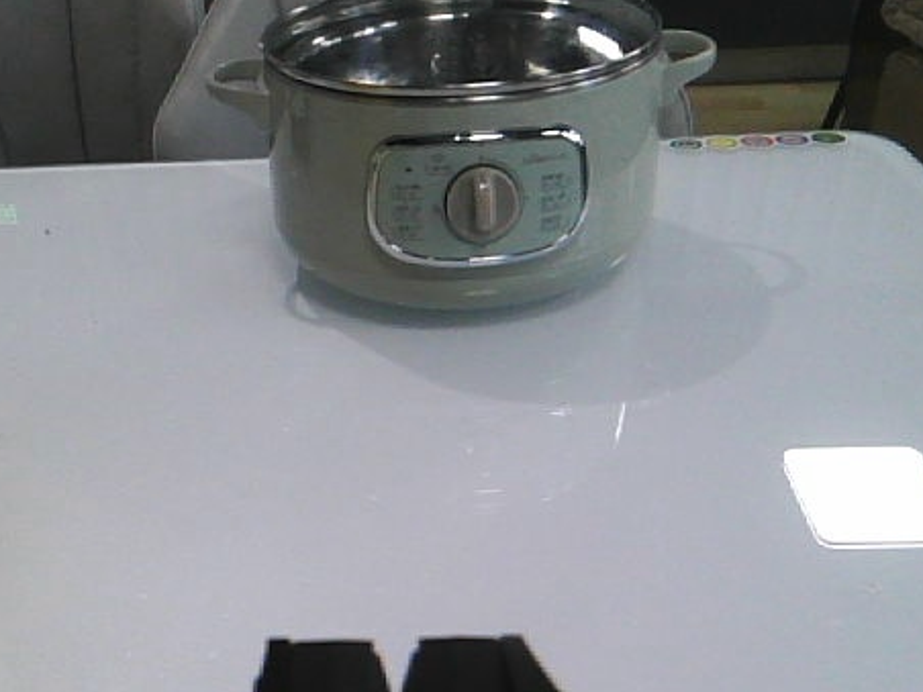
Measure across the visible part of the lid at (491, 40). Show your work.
True size ≈ 23.0 cm
Edges: (266, 53), (660, 32)
Apparent size = √((660 - 266)² + (53 - 32)²) = 395 px
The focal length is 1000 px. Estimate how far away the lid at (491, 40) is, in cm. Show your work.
Depth = focal length · true size / apparent size = 1000 · 23.0 / 395 = 58.2 cm
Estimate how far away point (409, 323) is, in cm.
61.2
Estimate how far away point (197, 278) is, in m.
0.68
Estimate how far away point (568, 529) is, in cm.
44.3
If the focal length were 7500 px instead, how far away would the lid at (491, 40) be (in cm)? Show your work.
Depth = focal length · true size / apparent size = 7500 · 23.0 / 395 = 436.7 cm
